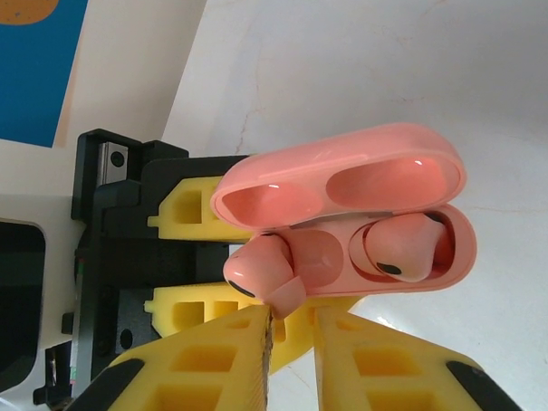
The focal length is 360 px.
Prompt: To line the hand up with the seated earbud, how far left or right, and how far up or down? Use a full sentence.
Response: For the TCP to aim directly at the seated earbud, the required in-plane correction is 26 millimetres to the right and 24 millimetres up.

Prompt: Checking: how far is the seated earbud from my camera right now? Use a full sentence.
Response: From the lens, the seated earbud is about 83 millimetres away.

